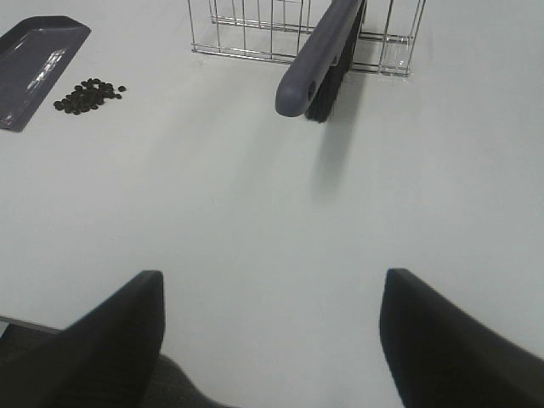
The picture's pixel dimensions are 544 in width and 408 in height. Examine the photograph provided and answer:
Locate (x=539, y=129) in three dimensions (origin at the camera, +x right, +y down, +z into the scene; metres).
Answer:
(0.307, -0.069, 0.494)

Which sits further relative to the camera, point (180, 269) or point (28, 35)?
point (28, 35)

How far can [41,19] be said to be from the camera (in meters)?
0.630

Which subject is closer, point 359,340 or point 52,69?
point 359,340

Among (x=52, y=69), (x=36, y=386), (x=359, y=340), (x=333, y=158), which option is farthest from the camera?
(x=52, y=69)

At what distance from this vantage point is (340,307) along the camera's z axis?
35.9 cm

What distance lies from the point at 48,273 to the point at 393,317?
0.355m

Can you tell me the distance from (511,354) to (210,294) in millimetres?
312

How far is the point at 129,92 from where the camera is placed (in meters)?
0.539

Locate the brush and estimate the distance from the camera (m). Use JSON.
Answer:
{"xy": [319, 51], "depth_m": 0.359}

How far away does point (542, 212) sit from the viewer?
420 mm

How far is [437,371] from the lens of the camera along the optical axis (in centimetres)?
8.8

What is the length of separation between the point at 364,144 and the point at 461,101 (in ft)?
0.487

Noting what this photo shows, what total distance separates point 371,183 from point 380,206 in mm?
31

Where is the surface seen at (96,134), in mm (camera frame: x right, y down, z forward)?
(-201, -63, 490)

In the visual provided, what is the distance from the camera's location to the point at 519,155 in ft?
1.536

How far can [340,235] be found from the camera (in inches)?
15.90

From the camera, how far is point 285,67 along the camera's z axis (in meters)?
0.575
